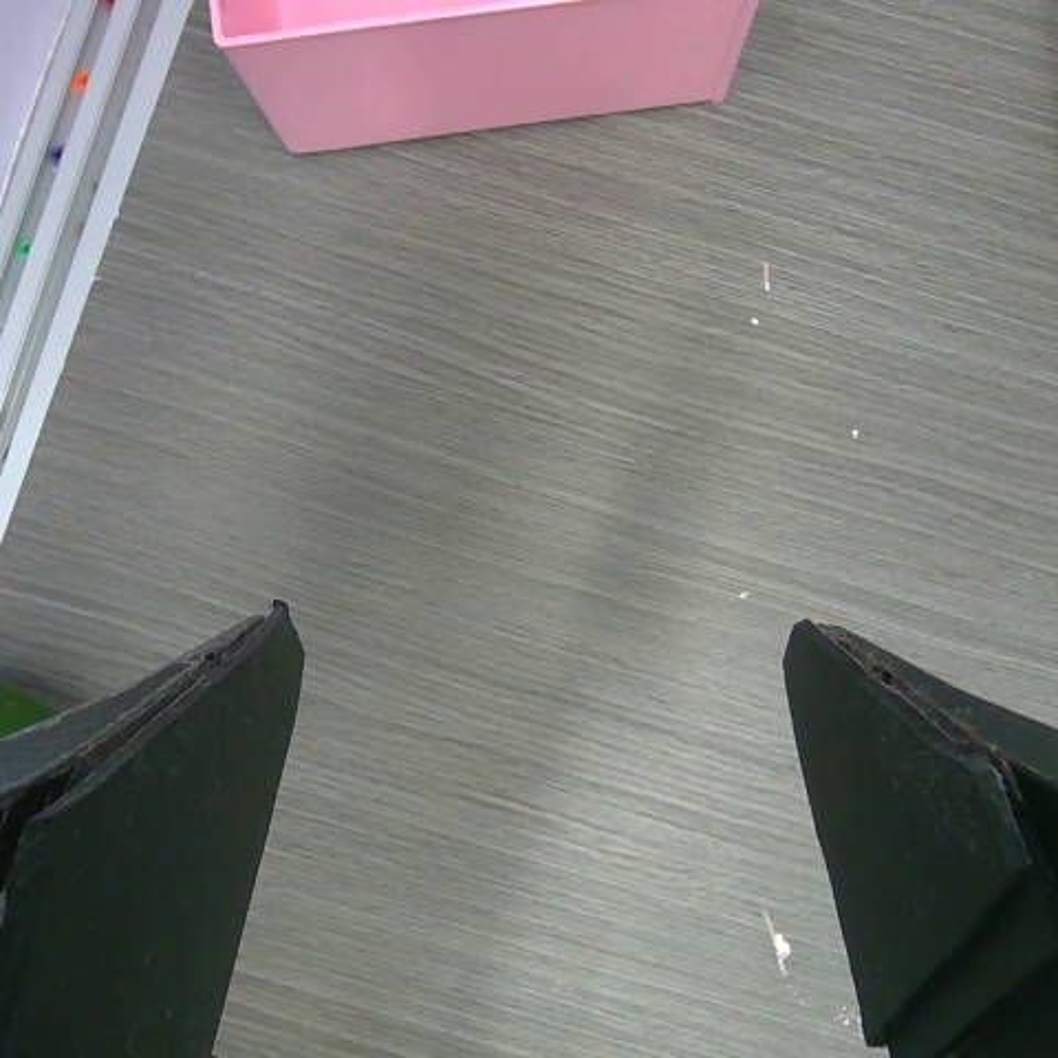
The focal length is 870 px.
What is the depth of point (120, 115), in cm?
34.7
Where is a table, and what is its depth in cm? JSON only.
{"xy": [523, 439], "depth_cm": 32.0}
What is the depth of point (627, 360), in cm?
32.1
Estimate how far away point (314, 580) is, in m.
0.32
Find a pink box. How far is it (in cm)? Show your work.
Location: (490, 67)
Opposite edges: (241, 77), (730, 77)
Apparent size = 730 - 241 = 489 px
Actual size: about 16.7 cm
Distance = focal length * actual size / apparent size = 870 * 16.7 / 489 = 29.7 cm
